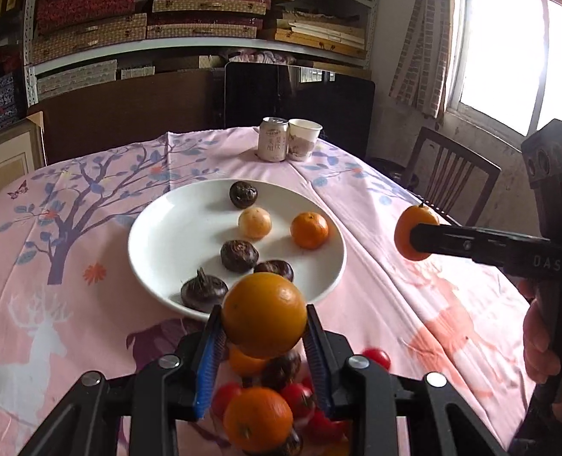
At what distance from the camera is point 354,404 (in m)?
0.06

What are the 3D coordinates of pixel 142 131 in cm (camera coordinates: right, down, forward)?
(-61.8, -45.2, 102.8)

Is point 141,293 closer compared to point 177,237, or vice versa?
point 141,293

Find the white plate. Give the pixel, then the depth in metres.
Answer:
(163,241), 0.304 metres

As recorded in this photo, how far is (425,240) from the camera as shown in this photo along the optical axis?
151 mm

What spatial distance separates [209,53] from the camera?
1113mm

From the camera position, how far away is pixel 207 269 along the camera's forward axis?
0.28m

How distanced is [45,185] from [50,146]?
0.70 m

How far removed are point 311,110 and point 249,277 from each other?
1411 millimetres

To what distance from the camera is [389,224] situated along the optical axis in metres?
0.42

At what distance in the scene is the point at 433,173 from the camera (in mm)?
877

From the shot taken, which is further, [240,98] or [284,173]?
[240,98]

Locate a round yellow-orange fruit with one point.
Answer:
(264, 315)

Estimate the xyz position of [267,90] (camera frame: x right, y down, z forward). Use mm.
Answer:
(-53, -671, 1158)

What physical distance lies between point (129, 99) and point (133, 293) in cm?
106.2

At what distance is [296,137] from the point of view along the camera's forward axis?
1.804 feet

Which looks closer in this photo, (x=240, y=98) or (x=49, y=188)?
(x=49, y=188)

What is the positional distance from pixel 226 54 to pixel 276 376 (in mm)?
1448

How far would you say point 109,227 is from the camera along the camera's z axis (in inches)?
12.62
